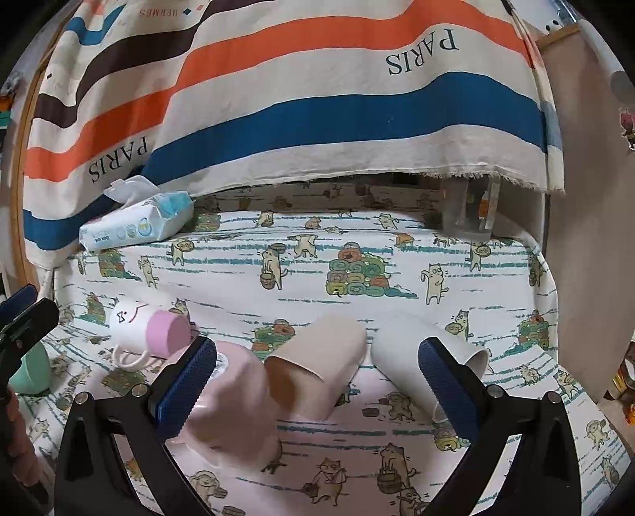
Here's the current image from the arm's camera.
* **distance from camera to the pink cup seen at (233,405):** 12.7 centimetres.
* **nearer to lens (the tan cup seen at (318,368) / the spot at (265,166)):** The tan cup seen at (318,368).
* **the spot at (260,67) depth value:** 24.7 centimetres.
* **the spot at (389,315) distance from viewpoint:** 28.6 centimetres.
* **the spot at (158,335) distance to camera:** 24.5 centimetres.
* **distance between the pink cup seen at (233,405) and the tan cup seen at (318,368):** 7.9 centimetres.
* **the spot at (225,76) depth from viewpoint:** 25.3 centimetres.
